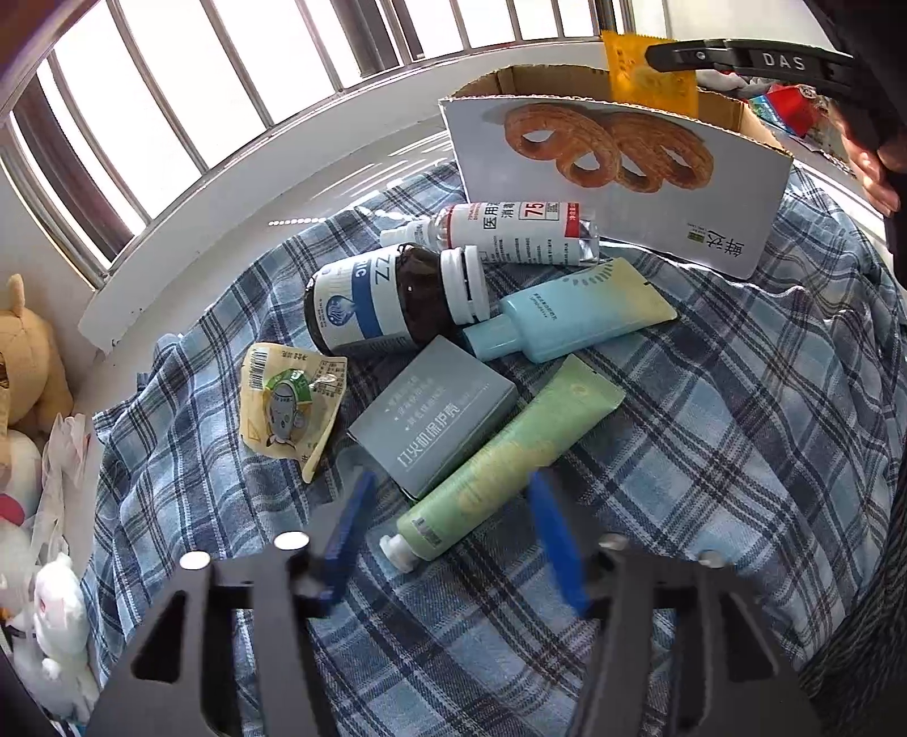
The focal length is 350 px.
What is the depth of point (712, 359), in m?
0.140
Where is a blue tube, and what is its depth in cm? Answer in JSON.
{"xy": [573, 318], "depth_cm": 15.3}
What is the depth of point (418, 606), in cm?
11.8
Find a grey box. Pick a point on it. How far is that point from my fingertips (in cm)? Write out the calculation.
Where the fingertips would meet: pixel (452, 474), depth ~ 13.1 cm
Grey box: pixel (437, 414), depth ~ 14.4 cm
Ahead = object depth - fingertip depth = 14.4 - 13.1 = 1.3 cm
Right of the fingertips ~ -0.6 cm
Down from the fingertips ~ -2.2 cm
Distance = sqrt(ahead**2 + right**2 + down**2) = sqrt(1.3**2 + (-0.6)**2 + (-2.2)**2) = 2.6 cm
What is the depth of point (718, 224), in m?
0.138
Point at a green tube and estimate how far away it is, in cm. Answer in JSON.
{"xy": [511, 448], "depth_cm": 13.1}
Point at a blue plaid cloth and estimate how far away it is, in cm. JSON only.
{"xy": [709, 426], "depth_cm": 12.3}
